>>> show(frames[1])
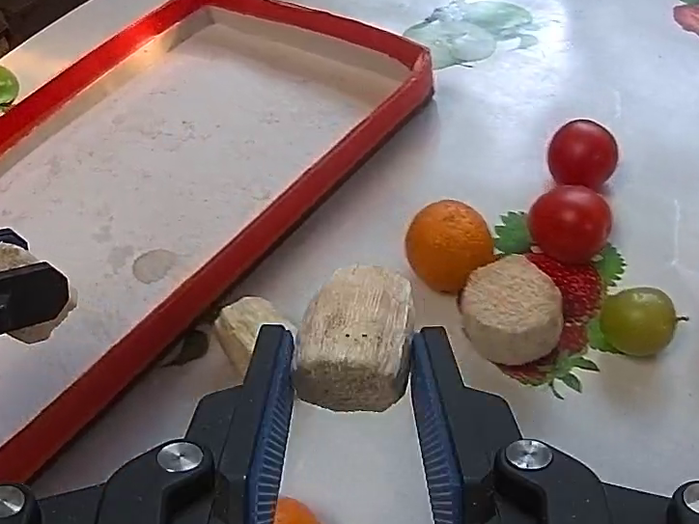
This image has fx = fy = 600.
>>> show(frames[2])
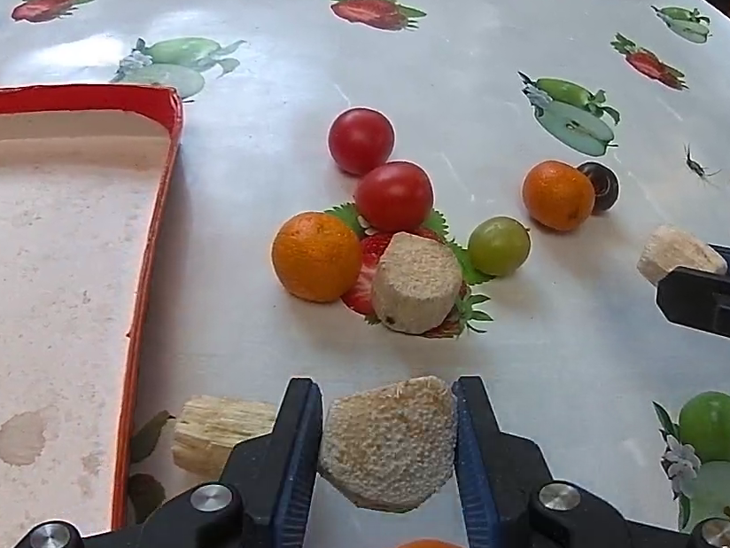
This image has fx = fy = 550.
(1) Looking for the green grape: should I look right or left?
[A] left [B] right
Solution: [B] right
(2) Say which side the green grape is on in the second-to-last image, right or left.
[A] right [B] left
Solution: [A] right
